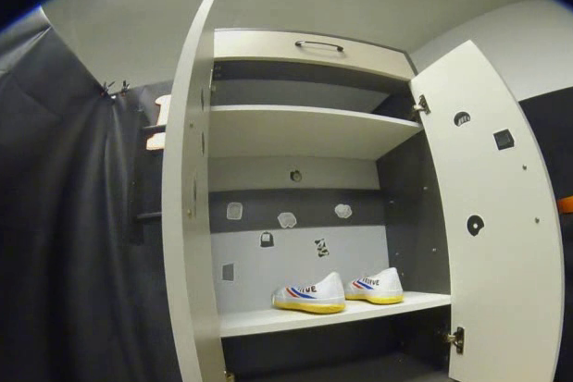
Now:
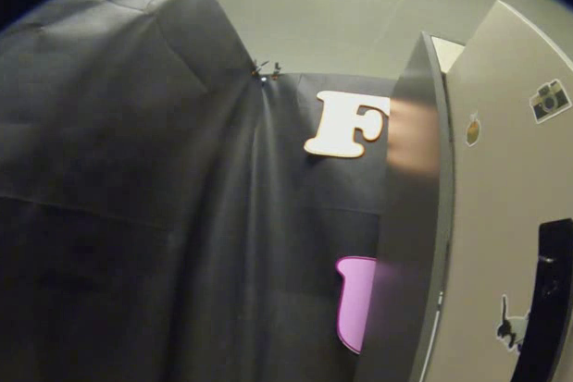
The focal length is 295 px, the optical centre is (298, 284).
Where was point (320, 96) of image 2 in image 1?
[158, 101]
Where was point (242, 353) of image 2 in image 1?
[125, 332]
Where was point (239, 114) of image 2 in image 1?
[89, 133]
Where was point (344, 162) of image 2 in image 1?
hidden
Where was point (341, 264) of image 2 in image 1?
hidden
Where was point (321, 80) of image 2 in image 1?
[160, 87]
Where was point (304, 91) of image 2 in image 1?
[144, 100]
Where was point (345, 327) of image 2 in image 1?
hidden
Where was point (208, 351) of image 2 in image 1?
[88, 328]
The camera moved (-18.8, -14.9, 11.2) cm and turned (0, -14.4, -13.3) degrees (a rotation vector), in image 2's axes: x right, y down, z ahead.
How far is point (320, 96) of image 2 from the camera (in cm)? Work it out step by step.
Same point in image 1: (158, 101)
Lens distortion: too large to triangulate
Depth by eye ≈ 75.1 cm
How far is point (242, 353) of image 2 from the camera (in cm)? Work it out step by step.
Same point in image 1: (125, 332)
Lens distortion: too large to triangulate
Depth by eye ≈ 77.2 cm
